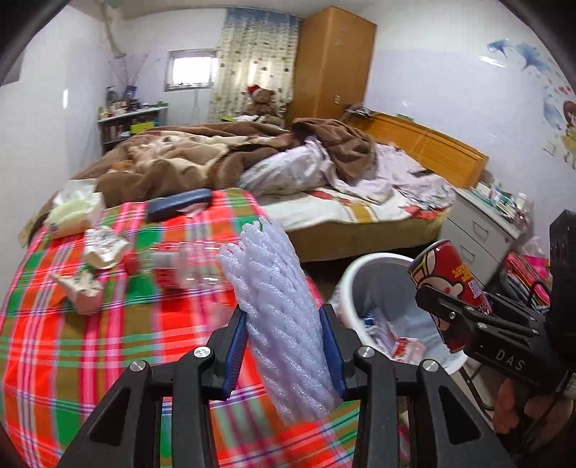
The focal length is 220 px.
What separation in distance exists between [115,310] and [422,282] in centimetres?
33.5

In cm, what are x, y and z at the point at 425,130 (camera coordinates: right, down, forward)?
(102.7, -89.0, 120.2)

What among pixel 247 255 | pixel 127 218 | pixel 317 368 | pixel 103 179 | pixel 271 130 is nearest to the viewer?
pixel 317 368

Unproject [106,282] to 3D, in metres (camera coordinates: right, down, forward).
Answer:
(-0.259, 0.044, 0.242)

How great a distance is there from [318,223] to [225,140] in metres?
0.69

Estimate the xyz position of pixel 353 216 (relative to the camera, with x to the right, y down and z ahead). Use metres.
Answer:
(0.242, -0.125, 0.753)

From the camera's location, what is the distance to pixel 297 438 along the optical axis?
0.479ft

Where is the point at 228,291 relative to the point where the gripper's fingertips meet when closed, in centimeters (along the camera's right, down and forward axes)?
(-7.3, 1.5, 14.3)

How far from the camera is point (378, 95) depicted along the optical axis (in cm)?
160.9

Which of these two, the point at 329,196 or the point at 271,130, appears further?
the point at 271,130

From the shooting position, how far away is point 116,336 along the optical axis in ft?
0.62

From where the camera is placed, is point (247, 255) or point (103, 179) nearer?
point (247, 255)

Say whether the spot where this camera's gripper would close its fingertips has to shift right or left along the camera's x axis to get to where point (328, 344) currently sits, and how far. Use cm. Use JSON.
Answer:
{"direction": "right", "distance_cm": 1.9}

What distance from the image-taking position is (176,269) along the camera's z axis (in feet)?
0.76

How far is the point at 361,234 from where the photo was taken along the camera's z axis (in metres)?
0.78

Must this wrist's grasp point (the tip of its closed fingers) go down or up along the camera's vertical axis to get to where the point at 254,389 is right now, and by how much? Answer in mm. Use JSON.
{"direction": "down", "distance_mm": 97}

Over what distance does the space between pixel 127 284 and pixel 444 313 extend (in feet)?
1.16

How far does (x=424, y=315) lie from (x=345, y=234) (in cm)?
44.1

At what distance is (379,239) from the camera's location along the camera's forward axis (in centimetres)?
82.9

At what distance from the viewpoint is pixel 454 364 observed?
200 millimetres

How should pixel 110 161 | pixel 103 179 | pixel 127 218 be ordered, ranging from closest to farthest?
1. pixel 127 218
2. pixel 103 179
3. pixel 110 161

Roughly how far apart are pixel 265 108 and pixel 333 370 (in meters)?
2.72

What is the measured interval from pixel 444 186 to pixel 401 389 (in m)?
1.33

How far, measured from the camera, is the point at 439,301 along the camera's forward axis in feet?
0.42

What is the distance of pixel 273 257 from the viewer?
110 millimetres

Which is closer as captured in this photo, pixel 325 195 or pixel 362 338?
pixel 362 338

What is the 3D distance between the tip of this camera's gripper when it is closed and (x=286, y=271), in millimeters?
34
